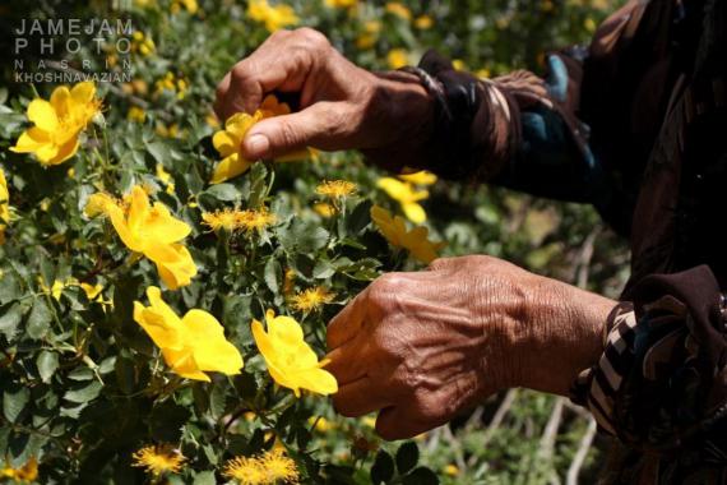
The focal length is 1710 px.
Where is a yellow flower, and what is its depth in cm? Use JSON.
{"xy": [188, 338], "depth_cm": 88.0}
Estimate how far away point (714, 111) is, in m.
1.050
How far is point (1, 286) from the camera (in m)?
0.934
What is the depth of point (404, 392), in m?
0.951
